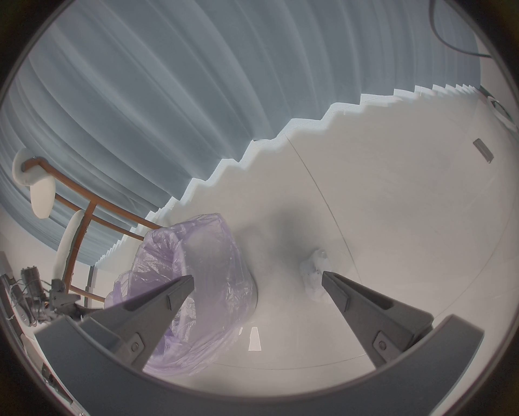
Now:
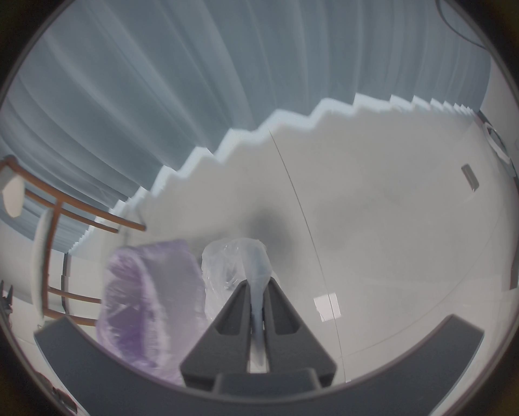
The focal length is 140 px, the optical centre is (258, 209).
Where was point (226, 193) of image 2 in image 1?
[252, 194]
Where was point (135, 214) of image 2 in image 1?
[165, 223]
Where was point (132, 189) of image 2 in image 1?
[163, 199]
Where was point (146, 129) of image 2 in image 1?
[177, 142]
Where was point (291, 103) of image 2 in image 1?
[304, 110]
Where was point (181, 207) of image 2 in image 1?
[210, 211]
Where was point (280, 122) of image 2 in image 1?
[295, 128]
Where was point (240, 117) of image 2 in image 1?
[259, 127]
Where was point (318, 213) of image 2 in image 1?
[341, 202]
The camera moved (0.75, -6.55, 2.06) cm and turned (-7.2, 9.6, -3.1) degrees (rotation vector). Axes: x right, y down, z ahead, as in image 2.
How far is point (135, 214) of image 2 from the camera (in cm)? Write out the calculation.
In image 1: (165, 223)
Lens distortion: too large to triangulate
Depth by eye ≈ 60.5 cm
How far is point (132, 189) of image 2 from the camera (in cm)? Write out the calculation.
In image 1: (163, 199)
Lens distortion: too large to triangulate
Depth by eye ≈ 58.8 cm
